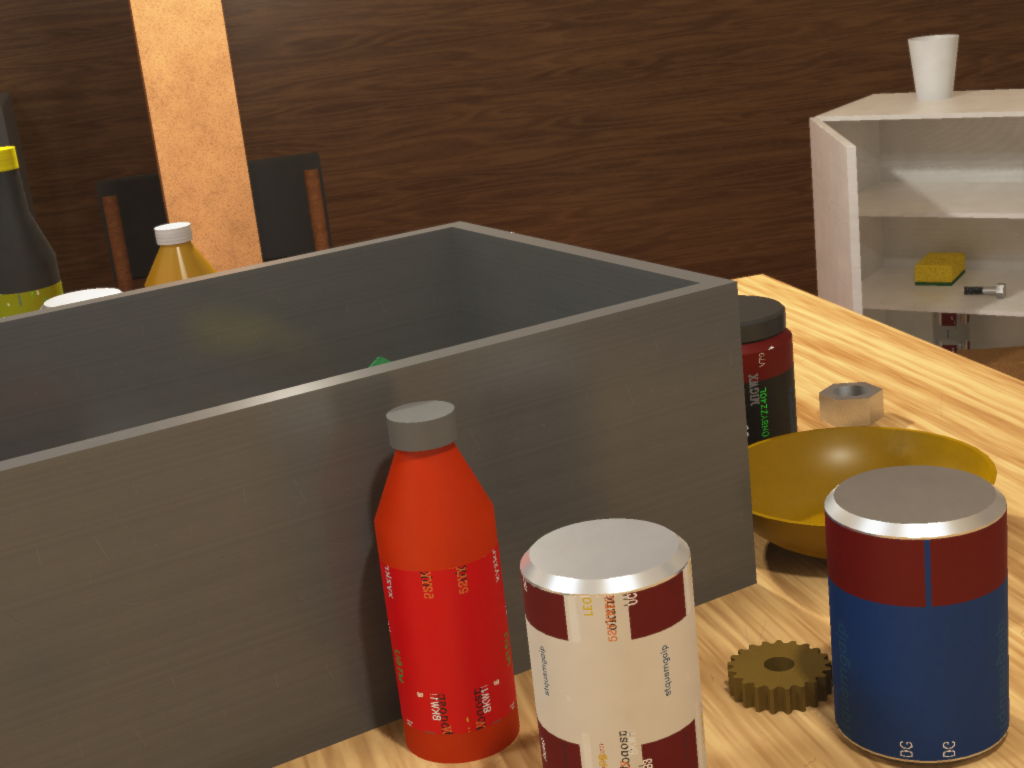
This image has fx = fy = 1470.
- the gear near (780, 677)/the nut near (851, 404) closer to camera: gear
- the can near (919, 613) distance from lens (millimeters): 593
- the spot at (669, 630) depth (millimeters): 549
- farther object (the spot at (718, 69) | the spot at (892, 621)): spot at (718, 69)
- the bottle near (444, 593) depth (from camera) (millimeters): 635
- nearest to cam (the spot at (826, 655)|the spot at (619, 602)): spot at (619, 602)
